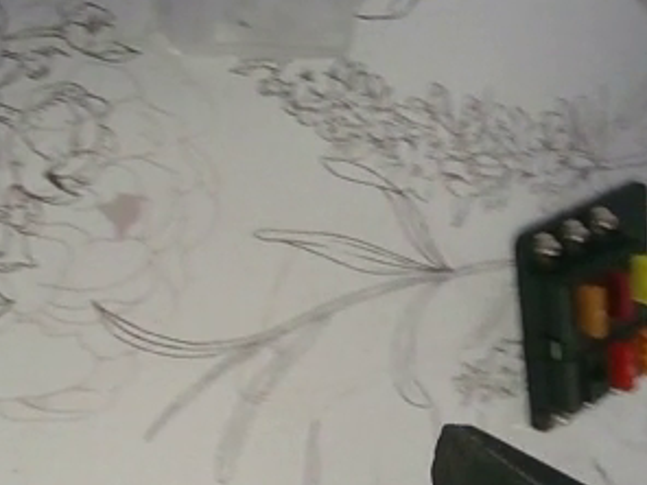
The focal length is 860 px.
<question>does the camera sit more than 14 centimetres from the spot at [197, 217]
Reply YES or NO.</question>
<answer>YES.</answer>
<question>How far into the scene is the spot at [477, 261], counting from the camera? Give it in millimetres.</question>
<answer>326</answer>
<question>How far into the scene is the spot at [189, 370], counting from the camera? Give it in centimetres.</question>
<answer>26.4</answer>
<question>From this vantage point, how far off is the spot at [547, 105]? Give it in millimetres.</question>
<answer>332</answer>
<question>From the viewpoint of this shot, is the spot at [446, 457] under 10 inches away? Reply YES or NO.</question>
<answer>YES.</answer>
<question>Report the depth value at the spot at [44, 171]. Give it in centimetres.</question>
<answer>22.8</answer>
